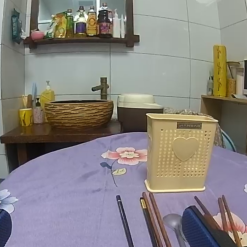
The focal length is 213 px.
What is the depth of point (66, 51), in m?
1.312
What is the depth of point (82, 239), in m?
0.284
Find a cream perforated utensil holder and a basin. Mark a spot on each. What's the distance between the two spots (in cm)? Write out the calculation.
Cream perforated utensil holder: pixel (180, 153), depth ≈ 39.0 cm
Basin: pixel (78, 113), depth ≈ 100.0 cm
Offset across the image ≈ 30.6 cm
Depth offset = 100.0 - 39.0 = 61.0 cm
Straight-line distance = √(offset across the image² + depth offset²) = √(30.6² + 61.0²) = 68.2 cm
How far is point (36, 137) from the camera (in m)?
0.990
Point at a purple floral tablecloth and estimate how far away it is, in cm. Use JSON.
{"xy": [68, 228], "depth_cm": 30.9}
